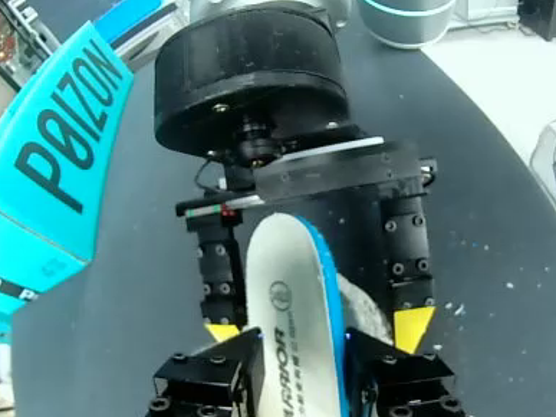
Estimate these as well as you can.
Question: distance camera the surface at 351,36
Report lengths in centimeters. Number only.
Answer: 31.9

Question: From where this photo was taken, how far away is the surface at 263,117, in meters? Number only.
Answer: 0.097

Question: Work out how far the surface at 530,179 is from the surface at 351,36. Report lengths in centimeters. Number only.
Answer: 26.1

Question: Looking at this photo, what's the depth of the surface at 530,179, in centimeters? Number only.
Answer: 16.4

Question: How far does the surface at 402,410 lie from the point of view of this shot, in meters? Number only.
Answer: 0.061

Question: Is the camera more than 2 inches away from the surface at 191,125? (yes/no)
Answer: Yes.

